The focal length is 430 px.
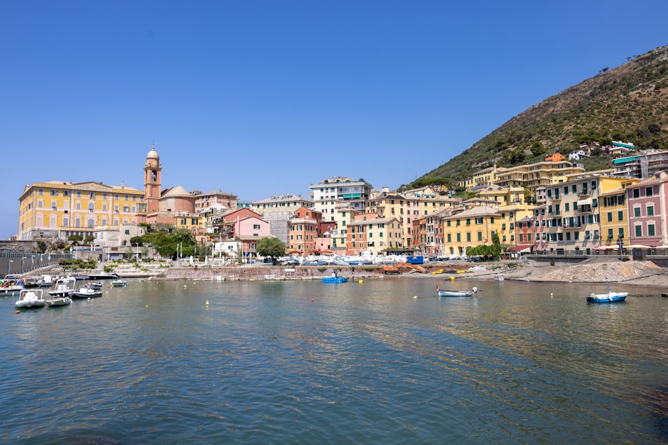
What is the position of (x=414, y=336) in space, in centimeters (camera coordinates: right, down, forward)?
(447, 634, 2391)

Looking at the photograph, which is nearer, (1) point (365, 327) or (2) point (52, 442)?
(2) point (52, 442)

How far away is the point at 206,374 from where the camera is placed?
1736 cm

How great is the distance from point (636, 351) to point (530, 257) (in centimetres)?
4655

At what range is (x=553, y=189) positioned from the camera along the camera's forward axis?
2491 inches

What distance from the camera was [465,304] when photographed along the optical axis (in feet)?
120

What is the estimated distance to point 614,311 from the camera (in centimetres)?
3131

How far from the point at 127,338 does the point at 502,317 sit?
78.4ft

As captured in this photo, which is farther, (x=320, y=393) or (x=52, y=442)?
(x=320, y=393)

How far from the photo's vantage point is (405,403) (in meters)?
14.0

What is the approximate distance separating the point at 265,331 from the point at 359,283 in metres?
34.3

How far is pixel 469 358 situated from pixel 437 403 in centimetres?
581

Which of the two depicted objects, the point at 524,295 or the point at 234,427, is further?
the point at 524,295

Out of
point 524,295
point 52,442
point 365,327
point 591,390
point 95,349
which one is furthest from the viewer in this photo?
point 524,295

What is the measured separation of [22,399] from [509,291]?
42424mm

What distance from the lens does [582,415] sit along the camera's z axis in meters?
12.9

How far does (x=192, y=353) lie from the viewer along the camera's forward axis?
20.9 metres

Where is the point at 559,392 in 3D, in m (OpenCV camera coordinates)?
(7.77, 5.87, 14.84)

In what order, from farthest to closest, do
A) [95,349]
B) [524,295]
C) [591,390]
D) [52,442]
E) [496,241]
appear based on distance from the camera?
[496,241]
[524,295]
[95,349]
[591,390]
[52,442]

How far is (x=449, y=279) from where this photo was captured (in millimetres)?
60156

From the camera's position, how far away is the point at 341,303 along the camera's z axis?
1510 inches

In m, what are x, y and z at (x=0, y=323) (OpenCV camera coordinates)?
(-23.99, 7.25, 30.95)

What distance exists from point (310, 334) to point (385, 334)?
14.1 feet
